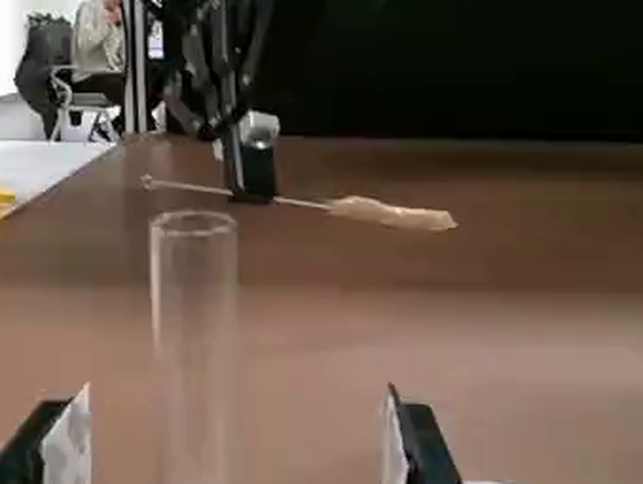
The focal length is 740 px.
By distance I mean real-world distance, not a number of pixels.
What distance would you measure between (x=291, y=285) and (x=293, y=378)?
6.43 inches

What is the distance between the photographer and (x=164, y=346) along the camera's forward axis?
0.163 m

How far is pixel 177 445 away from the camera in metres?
0.169

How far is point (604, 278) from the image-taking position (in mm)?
655

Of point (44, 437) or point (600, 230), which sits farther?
point (600, 230)

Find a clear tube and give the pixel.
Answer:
(190, 388)

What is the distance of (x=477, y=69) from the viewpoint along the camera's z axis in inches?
52.01

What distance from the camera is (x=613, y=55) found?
130.6 cm

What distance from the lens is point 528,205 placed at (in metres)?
0.891

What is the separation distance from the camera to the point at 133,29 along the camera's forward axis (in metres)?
1.265

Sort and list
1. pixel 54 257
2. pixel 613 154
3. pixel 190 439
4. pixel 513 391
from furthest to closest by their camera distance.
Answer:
pixel 613 154 > pixel 54 257 > pixel 513 391 > pixel 190 439

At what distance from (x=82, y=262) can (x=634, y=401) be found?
45.6 cm

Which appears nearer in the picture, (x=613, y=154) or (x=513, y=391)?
(x=513, y=391)

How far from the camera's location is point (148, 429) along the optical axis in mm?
402

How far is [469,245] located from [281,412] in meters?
0.366

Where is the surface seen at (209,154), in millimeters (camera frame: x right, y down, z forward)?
(-178, -139, 1153)

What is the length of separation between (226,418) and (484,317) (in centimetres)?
41.9

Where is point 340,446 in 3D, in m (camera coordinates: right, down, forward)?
(0.009, 0.106, 0.395)
